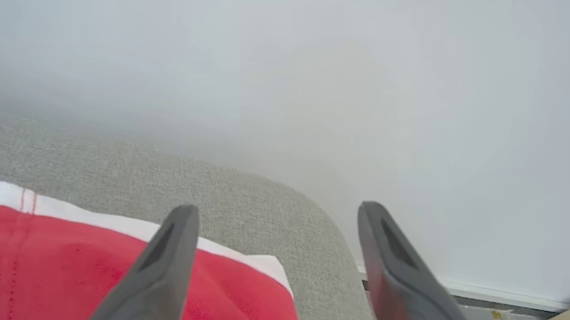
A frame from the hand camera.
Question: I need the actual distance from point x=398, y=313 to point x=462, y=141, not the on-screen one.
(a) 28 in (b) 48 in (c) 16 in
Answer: c

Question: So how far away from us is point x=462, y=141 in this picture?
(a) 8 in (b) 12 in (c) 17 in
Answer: c

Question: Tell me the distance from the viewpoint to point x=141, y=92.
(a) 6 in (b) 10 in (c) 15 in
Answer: c

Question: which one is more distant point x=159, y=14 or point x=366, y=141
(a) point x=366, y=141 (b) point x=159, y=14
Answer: a

